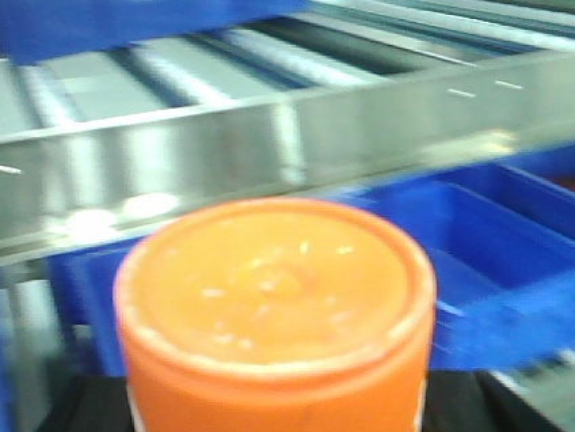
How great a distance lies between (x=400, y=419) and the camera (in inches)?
3.39

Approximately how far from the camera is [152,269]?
0.095 meters

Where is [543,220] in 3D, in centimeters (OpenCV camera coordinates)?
(57.0, 1.1, 151.9)

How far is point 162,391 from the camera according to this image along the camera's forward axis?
0.266 ft

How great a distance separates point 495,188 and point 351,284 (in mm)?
1618

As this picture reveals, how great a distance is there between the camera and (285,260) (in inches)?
3.87

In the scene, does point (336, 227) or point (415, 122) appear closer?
point (336, 227)

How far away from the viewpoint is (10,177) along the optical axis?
0.524 metres

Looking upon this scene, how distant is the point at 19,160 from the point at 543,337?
1007 mm

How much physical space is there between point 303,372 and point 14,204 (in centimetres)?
51.1

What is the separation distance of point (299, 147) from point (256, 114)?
5.9cm

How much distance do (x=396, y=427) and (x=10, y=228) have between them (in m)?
0.517

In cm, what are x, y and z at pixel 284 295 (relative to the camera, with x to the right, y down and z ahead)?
(0.0, 1.1, 9.0)

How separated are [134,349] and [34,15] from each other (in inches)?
30.62

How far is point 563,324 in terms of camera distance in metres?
1.237

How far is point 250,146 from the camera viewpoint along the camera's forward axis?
61.2 centimetres

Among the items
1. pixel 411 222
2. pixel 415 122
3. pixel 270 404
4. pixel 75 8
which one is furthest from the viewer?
pixel 411 222

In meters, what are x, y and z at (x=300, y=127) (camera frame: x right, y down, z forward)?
(0.012, -0.084, 0.630)

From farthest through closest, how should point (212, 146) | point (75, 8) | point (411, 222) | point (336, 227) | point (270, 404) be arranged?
point (411, 222) → point (75, 8) → point (212, 146) → point (336, 227) → point (270, 404)

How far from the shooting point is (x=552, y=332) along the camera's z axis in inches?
48.45

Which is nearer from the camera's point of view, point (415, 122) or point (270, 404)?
point (270, 404)

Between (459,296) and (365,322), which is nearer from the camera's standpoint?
(365,322)

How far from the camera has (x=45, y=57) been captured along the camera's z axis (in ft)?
2.622
